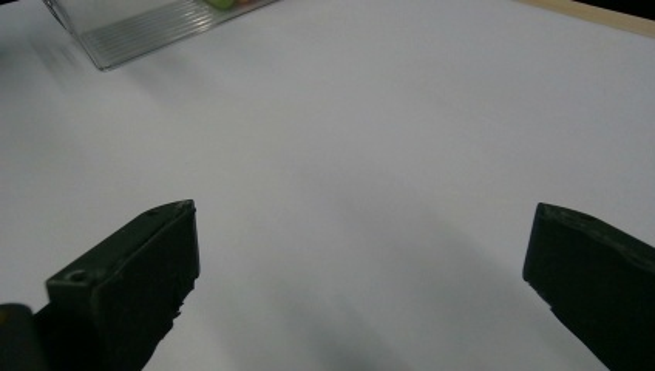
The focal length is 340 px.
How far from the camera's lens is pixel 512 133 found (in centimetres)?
22.6

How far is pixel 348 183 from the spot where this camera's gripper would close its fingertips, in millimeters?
94

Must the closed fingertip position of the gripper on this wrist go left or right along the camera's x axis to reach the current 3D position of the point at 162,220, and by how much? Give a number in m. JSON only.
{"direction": "left", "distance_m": 0.047}

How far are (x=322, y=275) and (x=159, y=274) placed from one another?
106mm

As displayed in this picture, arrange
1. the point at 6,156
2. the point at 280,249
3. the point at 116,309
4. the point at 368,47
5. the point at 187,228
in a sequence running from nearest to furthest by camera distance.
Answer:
the point at 116,309 < the point at 187,228 < the point at 280,249 < the point at 6,156 < the point at 368,47

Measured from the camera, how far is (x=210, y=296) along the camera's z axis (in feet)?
0.54

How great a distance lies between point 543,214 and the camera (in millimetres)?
82

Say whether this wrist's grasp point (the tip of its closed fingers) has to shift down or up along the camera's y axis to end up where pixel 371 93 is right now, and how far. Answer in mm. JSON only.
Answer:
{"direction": "up", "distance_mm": 79}

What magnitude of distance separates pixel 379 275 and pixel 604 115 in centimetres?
20.3

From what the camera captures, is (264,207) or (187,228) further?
(264,207)

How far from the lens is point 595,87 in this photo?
25.3 centimetres

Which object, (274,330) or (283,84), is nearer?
(274,330)

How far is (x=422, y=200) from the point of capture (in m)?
0.20

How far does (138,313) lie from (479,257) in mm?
155

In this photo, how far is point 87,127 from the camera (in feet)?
0.85

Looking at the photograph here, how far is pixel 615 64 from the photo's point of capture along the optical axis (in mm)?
270

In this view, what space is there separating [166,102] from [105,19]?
0.596 feet

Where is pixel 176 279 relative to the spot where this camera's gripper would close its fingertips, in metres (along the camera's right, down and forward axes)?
(-0.044, 0.015, -0.034)

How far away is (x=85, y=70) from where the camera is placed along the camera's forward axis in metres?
0.32

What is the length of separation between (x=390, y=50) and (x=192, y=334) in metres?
0.27

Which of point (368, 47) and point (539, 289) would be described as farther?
point (368, 47)

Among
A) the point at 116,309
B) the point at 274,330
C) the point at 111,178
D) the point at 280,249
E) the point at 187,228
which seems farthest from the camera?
the point at 111,178

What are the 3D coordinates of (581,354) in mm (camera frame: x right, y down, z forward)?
(105, 70, 138)

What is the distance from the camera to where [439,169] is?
0.686 feet

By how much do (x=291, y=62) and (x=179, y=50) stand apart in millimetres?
118

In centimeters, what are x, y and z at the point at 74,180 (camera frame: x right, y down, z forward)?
(-16.9, -0.4, 22.3)

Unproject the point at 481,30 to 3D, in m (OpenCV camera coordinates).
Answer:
(0.147, -0.149, 0.320)
